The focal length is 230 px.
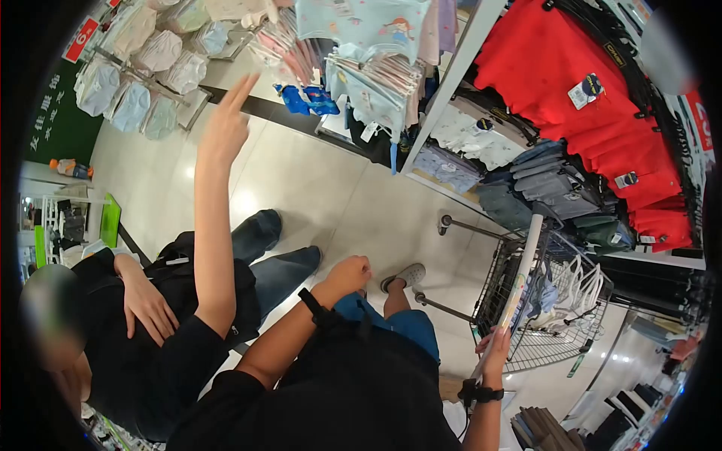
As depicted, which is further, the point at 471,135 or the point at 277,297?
the point at 277,297

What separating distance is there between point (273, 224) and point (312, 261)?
1.036 feet

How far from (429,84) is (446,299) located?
113.7 cm

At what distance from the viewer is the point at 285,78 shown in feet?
2.316

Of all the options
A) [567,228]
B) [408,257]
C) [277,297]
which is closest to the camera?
[277,297]

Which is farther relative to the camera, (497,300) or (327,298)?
(497,300)

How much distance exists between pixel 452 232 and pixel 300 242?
92.8 centimetres

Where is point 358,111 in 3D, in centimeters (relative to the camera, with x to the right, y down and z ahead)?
(-3.8, -37.5, 70.5)

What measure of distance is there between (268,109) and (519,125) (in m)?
1.491

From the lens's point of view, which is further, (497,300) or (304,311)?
(497,300)

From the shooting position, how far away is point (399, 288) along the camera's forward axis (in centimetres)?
121.0

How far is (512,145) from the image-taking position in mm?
567

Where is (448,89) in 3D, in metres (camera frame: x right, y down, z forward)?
(0.177, -0.307, 0.440)

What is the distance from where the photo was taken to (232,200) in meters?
1.422

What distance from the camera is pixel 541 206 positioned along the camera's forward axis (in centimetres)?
42.4

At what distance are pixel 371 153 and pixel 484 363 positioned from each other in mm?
994

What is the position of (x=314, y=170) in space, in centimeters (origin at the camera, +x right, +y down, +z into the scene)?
(-34.8, -33.4, 138.5)

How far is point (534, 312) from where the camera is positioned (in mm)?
766

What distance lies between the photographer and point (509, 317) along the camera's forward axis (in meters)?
0.413

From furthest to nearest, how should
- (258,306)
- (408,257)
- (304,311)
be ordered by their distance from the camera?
(408,257), (258,306), (304,311)

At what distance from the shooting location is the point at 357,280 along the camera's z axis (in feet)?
1.516

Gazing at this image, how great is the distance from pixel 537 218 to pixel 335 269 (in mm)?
464

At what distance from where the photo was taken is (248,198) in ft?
4.679
